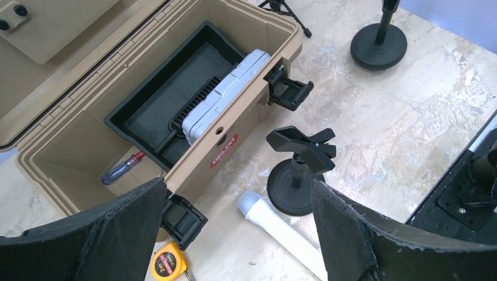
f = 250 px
- Suppose the gripper grabbed at its current spot and missed the yellow tape measure at pixel (170, 266); from the camera's view, was the miss to the left or right of the yellow tape measure at pixel (170, 266)?
- right
- Reading the camera's view from left to right, is the gripper reached before the yellow tape measure at pixel (170, 266)?
- no
